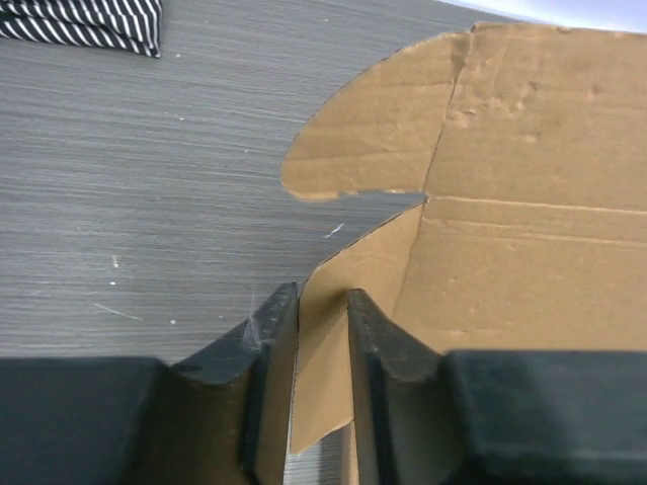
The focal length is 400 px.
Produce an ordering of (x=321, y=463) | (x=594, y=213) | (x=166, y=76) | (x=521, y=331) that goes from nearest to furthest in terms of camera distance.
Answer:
1. (x=594, y=213)
2. (x=521, y=331)
3. (x=321, y=463)
4. (x=166, y=76)

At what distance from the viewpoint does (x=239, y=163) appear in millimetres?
367

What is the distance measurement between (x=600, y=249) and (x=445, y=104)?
93 mm

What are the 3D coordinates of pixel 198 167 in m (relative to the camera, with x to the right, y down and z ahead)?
(-0.112, -0.067, 0.356)

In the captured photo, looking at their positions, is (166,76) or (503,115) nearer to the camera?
(503,115)

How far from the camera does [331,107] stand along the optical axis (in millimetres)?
125

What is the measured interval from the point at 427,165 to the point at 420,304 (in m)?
0.069

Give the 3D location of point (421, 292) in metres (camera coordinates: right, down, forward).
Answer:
(0.043, 0.022, 0.174)

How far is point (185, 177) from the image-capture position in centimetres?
35.0

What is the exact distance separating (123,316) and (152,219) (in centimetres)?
8.2

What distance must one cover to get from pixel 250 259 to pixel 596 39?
0.909 ft

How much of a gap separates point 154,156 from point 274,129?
0.375 feet

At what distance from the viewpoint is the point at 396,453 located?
6.3cm

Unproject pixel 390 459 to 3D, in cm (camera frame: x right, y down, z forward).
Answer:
(1.1, 3.7, 6.6)

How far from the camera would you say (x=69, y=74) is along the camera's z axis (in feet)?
1.159

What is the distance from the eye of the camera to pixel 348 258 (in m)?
0.144

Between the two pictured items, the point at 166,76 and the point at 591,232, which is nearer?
the point at 591,232

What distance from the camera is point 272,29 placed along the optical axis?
42.7cm

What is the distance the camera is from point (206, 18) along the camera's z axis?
409mm

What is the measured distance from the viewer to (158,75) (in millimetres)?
375

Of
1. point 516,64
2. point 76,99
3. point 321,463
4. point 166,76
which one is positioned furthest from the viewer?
point 166,76

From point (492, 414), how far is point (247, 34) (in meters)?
0.459

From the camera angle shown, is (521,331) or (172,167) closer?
(521,331)
